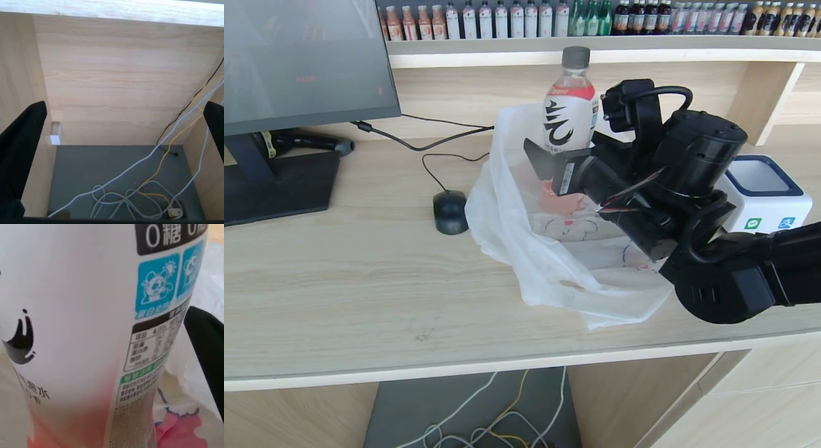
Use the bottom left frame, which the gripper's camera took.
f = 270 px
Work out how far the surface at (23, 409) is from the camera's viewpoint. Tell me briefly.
The surface at (23, 409) sits 183 mm from the camera.

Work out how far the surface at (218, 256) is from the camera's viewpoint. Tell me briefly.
The surface at (218, 256) sits 167 mm from the camera.

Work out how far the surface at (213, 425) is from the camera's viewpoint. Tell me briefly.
The surface at (213, 425) sits 189 mm from the camera.

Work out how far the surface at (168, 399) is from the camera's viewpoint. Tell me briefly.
The surface at (168, 399) sits 199 mm from the camera.

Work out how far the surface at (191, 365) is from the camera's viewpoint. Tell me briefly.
The surface at (191, 365) sits 185 mm from the camera.

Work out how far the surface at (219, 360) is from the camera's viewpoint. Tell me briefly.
The surface at (219, 360) sits 103 mm from the camera.

